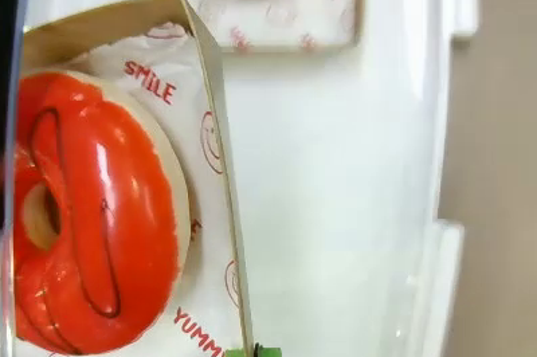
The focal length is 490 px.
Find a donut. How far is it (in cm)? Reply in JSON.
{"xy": [102, 215], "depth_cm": 12.1}
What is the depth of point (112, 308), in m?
0.131
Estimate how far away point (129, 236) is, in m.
0.122
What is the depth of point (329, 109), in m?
0.266
